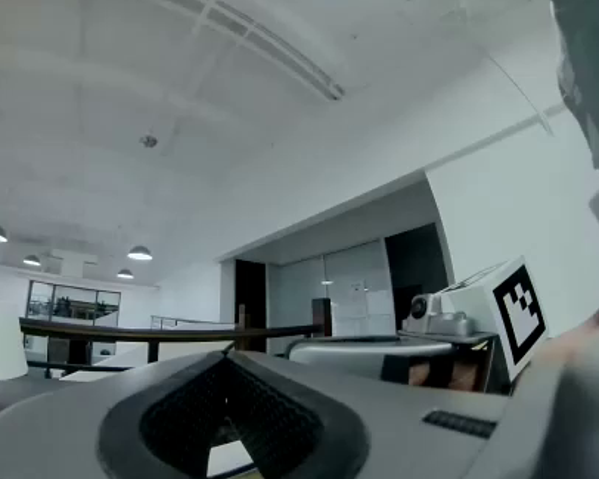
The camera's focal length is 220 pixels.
- Tell me which of the spot at pixel column 266, row 304 and the spot at pixel column 418, row 240 sits nearer to the lens.
= spot at pixel column 418, row 240
- What's the distance from my viewpoint to the spot at pixel column 167, row 165? (Unit: feet) Leave out the unit.
= 10.6
- Let me know the depth of the spot at pixel column 309, row 106. (Unit: feet) Leave out the unit.
= 9.0
- What is the distance between the camera and the spot at pixel column 56, row 260? (Unit: feet) Leave out the unit.
= 11.9
- Depth of the spot at pixel column 182, row 280 from the viewer? (Unit: feet) Leave out the unit.
= 16.9
